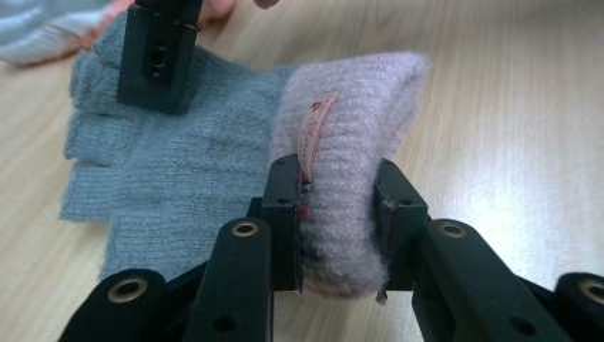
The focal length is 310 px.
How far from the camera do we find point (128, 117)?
132mm

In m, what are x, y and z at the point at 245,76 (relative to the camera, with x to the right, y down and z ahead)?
(-0.029, -0.049, 0.158)

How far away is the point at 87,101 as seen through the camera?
0.12 meters

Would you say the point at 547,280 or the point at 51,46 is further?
the point at 51,46

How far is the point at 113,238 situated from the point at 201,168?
0.139 feet

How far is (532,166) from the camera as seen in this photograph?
0.457 ft

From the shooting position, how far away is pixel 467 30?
18.8 centimetres

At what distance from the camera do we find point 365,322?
0.12 meters

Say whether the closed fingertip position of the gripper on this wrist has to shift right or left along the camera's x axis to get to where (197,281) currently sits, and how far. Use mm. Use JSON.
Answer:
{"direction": "left", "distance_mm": 32}

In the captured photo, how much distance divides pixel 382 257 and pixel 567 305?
0.127 feet

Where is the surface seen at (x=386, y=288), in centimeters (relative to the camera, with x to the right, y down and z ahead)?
(2.2, 3.1, 8.2)

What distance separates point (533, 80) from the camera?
0.16 m

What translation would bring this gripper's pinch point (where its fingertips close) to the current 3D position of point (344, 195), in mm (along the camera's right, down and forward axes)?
(3, 0, -24)

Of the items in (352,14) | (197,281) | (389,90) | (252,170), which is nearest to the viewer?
(197,281)

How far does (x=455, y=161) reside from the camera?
0.15 meters

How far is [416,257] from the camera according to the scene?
77 millimetres

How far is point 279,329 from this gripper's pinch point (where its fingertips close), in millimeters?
59

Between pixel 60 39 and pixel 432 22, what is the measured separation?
10.30 inches

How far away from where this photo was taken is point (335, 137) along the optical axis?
0.10 metres

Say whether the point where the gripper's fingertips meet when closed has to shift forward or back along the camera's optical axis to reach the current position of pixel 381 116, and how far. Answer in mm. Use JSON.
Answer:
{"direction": "back", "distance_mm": 18}

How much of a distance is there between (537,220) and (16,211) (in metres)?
0.26

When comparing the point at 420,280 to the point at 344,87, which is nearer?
the point at 420,280

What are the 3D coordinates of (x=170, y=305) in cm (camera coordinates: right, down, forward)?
(-2.6, 2.6, 6.0)

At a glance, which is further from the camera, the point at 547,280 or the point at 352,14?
the point at 352,14

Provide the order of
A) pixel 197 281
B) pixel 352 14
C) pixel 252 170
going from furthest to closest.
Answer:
1. pixel 352 14
2. pixel 252 170
3. pixel 197 281

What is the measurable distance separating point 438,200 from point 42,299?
18.9 centimetres

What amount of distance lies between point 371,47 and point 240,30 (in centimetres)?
9.7
